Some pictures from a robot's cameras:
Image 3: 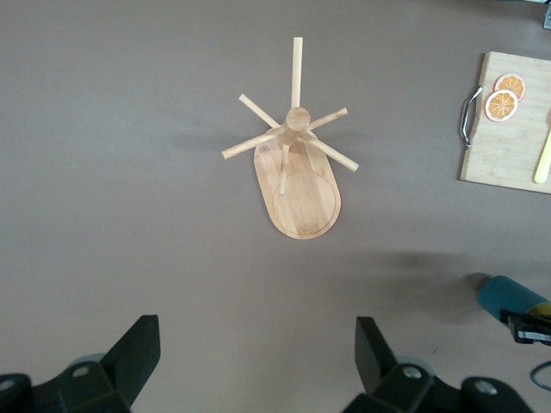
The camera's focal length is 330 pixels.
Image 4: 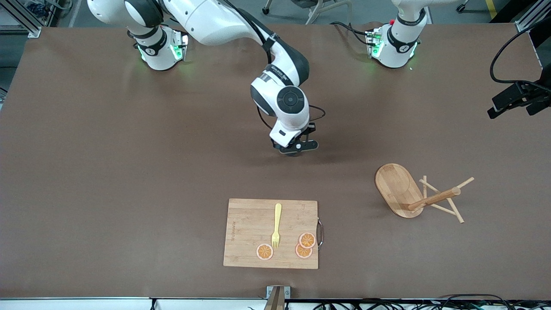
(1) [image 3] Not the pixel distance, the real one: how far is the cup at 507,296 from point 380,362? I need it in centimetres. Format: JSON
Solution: {"result_cm": 62.2}
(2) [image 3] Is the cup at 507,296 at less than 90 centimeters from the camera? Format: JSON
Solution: {"result": true}
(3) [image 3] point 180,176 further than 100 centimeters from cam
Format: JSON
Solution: {"result": false}
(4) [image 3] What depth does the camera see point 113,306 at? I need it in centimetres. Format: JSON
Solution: {"result_cm": 64.6}
